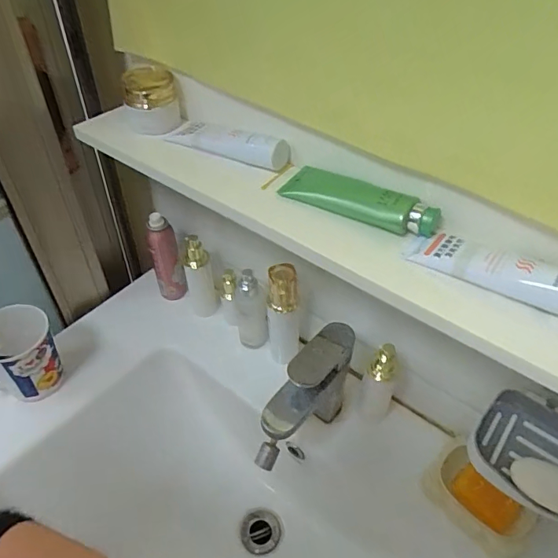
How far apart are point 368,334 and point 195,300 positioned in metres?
0.298

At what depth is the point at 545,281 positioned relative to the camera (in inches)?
13.73

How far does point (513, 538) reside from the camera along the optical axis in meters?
0.515

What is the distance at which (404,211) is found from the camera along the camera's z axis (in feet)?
1.355

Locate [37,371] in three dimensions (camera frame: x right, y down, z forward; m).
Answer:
(-0.317, 0.121, 0.599)

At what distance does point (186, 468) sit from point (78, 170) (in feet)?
1.596

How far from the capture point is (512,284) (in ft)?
1.198

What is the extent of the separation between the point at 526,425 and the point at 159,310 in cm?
56.0

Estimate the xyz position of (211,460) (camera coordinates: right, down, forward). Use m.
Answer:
(-0.107, 0.288, 0.723)

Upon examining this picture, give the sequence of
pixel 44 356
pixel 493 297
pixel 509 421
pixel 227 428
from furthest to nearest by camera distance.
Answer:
pixel 227 428, pixel 44 356, pixel 509 421, pixel 493 297

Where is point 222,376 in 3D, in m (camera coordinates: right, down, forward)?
(-0.092, 0.157, 0.737)

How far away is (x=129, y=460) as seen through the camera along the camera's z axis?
2.287 feet

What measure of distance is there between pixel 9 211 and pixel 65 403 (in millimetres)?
281

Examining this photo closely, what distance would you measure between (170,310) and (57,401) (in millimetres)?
216

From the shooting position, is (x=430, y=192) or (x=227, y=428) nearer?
(x=430, y=192)

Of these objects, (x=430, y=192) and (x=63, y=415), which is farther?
(x=63, y=415)

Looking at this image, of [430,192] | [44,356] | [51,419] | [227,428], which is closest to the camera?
[430,192]

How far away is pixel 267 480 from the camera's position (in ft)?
2.401

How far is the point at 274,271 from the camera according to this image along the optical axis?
1.945ft

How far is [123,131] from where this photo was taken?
56.2 centimetres

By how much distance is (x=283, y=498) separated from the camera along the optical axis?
2.402ft

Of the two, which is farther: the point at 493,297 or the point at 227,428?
the point at 227,428

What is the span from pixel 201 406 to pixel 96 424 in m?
0.156
